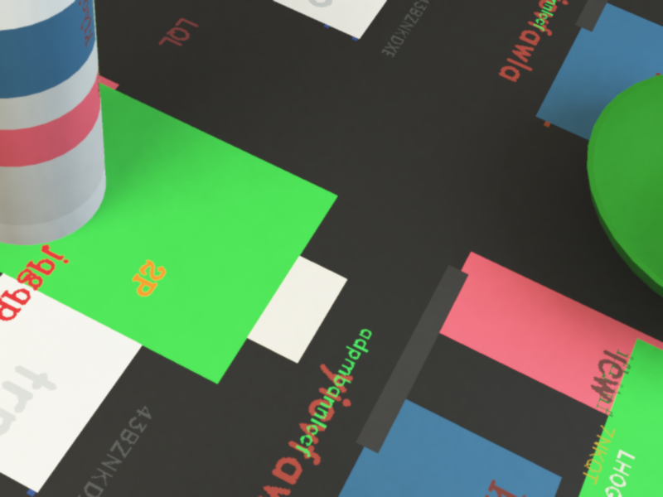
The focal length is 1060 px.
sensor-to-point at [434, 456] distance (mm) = 431
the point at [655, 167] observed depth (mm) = 529
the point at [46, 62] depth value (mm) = 379
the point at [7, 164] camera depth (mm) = 415
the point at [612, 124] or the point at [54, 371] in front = point at [54, 371]
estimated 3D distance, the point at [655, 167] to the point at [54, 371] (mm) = 305
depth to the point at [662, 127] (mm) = 532
